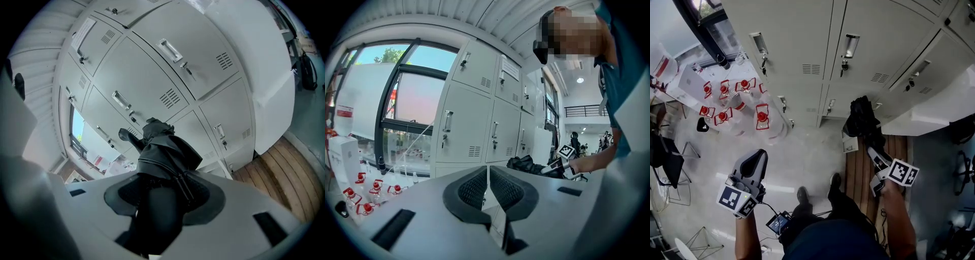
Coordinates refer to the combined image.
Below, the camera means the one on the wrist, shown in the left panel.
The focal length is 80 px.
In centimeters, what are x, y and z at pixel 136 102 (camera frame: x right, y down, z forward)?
(-12.6, -14.2, 34.4)

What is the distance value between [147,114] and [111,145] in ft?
1.195

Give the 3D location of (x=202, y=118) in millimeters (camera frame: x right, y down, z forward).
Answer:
(199, -64, 355)

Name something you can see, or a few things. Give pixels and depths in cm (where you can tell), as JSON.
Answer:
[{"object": "wooden slatted platform", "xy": [273, 172]}, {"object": "black folded umbrella", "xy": [163, 150], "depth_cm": 10.7}, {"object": "white lockers", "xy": [152, 77], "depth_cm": 28.1}]

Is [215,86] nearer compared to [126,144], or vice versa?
[215,86]

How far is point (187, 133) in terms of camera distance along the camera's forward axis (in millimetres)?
409

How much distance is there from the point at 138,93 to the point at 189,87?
0.229 m

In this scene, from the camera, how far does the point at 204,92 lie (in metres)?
0.287

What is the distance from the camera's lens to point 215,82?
258mm

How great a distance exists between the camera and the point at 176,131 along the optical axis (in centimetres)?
40.9

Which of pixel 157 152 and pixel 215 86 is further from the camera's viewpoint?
pixel 215 86

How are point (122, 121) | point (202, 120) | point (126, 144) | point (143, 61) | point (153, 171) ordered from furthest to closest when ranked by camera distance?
point (126, 144) > point (122, 121) > point (202, 120) > point (143, 61) > point (153, 171)

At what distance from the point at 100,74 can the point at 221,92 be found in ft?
1.983

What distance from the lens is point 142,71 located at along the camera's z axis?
0.881 ft

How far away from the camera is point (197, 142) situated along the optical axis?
1.428ft

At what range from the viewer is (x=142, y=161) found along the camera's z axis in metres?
0.101

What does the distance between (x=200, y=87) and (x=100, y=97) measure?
0.517m

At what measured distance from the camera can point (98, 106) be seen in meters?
0.370
